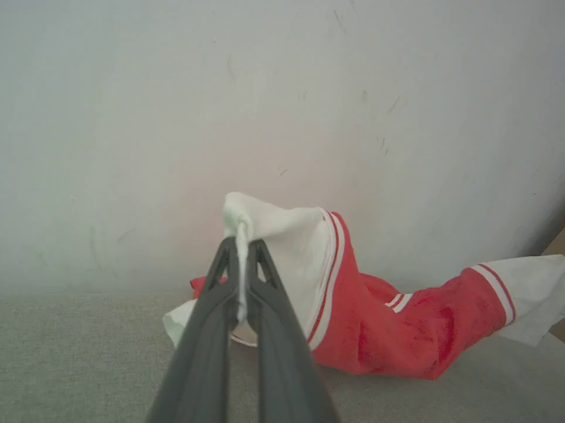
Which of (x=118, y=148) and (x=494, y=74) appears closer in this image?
(x=118, y=148)

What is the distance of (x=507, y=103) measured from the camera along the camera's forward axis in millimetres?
565

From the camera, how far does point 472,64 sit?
1.570 feet

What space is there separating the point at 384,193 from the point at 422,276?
33.2cm

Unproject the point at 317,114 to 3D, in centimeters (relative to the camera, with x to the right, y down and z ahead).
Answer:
(4.6, -13.0, 39.5)

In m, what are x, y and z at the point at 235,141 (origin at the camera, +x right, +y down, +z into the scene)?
(-0.059, -0.088, 0.362)

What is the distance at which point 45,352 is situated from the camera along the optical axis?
200 mm

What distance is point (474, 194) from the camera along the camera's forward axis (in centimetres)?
66.6

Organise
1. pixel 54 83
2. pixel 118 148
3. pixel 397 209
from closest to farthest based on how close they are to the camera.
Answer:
pixel 54 83 < pixel 118 148 < pixel 397 209

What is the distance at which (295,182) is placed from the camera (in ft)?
1.430

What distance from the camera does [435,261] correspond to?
74.4 centimetres

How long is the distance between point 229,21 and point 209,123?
109mm

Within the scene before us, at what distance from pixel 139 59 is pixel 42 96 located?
9.9 cm

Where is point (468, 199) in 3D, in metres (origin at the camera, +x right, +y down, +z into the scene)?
(0.398, -0.026, 0.665)

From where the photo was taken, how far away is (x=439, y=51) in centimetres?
43.7

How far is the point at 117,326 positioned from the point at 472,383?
37.4 centimetres

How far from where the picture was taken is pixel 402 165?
0.520 metres

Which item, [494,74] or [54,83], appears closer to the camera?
[54,83]

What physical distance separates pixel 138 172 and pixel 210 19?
18.3 centimetres

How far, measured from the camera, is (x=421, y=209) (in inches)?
24.04

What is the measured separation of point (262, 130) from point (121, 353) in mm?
284

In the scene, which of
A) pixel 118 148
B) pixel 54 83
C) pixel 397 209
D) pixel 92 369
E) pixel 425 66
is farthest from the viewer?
pixel 397 209
